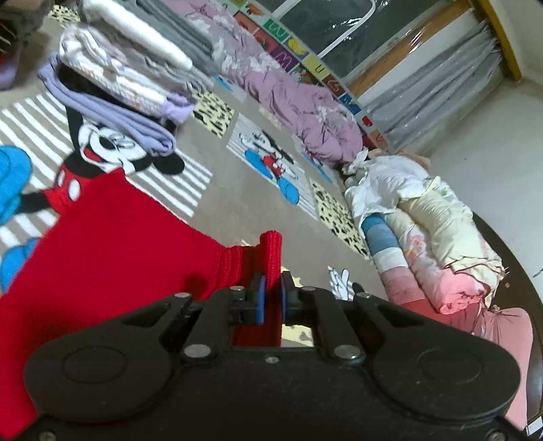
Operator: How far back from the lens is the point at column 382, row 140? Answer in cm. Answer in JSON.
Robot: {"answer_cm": 160.6}
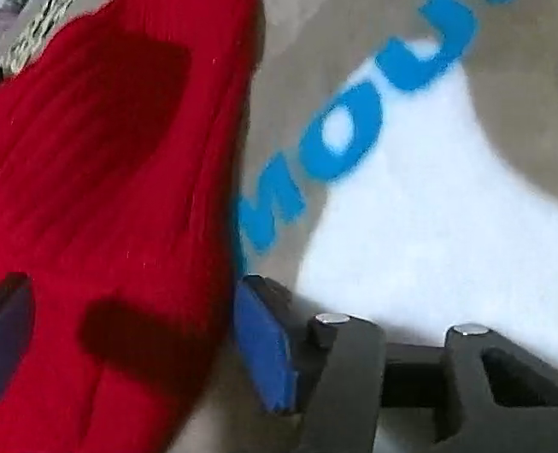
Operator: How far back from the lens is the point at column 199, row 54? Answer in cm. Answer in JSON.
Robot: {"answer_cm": 22.0}
